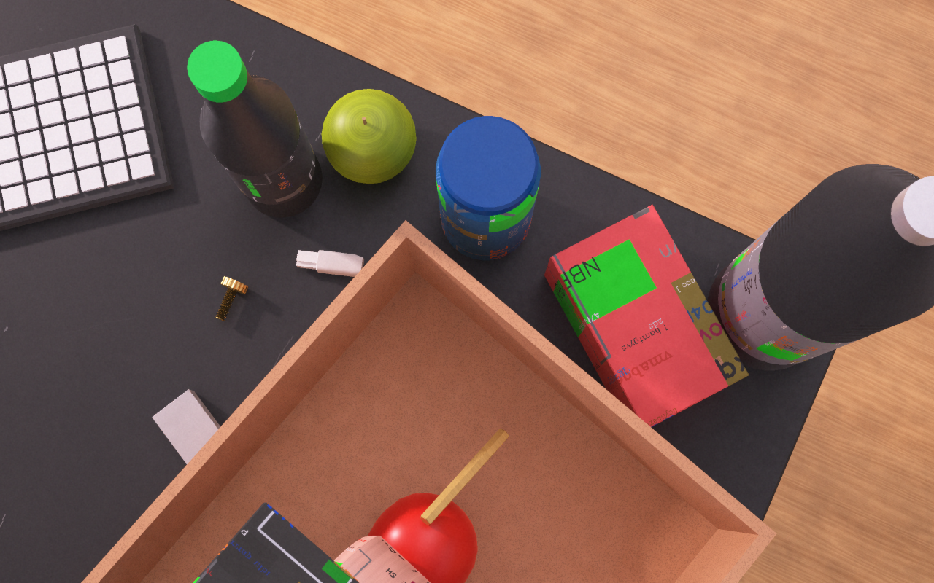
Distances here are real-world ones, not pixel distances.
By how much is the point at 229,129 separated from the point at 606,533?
1.253 feet

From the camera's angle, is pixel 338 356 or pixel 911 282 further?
pixel 338 356

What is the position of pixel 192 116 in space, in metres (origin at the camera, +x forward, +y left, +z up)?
(0.869, 0.208, 0.132)

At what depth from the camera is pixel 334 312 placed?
721 millimetres

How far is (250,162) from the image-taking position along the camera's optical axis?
2.351 ft

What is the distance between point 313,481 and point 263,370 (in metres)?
0.09

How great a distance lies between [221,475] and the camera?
2.552ft

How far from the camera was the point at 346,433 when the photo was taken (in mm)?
825

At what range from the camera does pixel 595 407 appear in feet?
2.46

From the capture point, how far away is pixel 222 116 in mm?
671

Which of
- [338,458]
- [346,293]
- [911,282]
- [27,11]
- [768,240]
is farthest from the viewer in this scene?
[27,11]

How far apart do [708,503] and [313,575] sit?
11.12 inches

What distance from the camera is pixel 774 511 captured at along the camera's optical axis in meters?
1.49

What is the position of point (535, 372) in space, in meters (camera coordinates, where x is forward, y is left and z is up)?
(0.825, -0.050, -0.058)

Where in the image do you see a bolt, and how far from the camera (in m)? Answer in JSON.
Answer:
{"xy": [230, 296], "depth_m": 0.832}

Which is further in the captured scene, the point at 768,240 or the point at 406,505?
the point at 406,505

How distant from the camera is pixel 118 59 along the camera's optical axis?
0.86m
